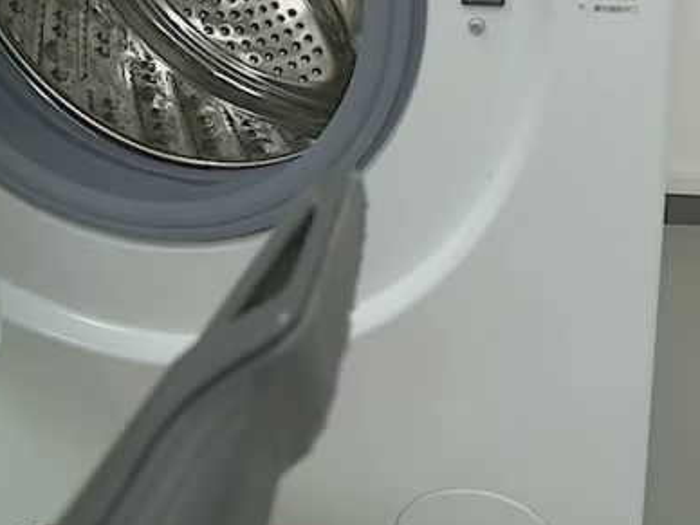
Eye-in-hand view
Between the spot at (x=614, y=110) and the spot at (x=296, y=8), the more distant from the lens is the spot at (x=296, y=8).
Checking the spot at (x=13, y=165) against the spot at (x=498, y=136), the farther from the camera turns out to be the spot at (x=13, y=165).
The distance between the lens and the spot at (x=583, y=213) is 47 centimeters.
